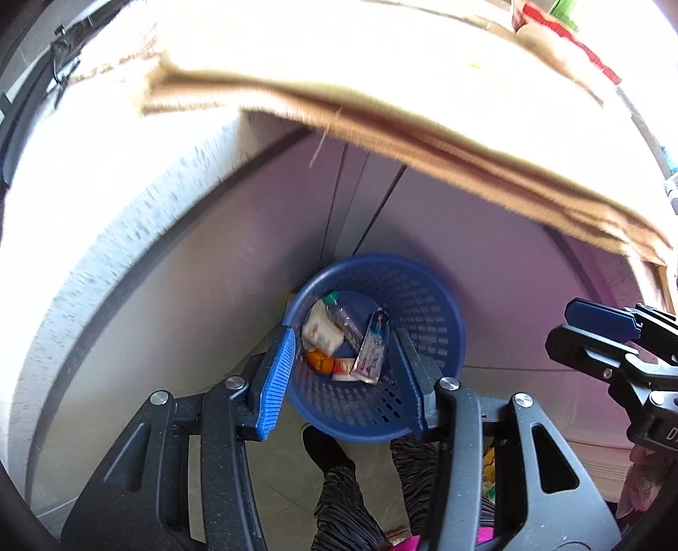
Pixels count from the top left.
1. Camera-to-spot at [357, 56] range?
8.2 cm.
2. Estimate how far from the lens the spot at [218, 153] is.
8.5 cm.
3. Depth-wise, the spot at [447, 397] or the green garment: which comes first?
No green garment in view, so I can't say.
